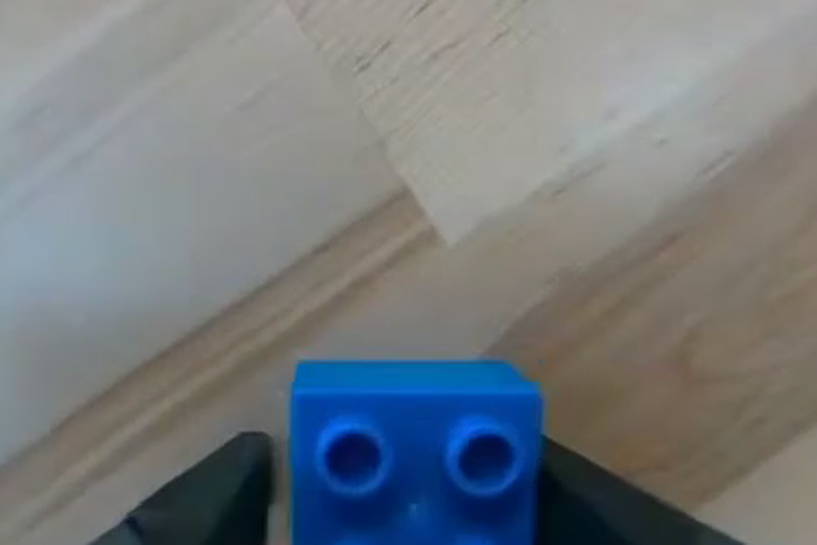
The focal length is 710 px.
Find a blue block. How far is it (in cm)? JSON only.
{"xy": [412, 432], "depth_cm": 8.9}
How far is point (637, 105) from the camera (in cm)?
9.7
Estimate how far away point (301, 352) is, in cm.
10.3
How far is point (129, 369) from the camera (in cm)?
10.3
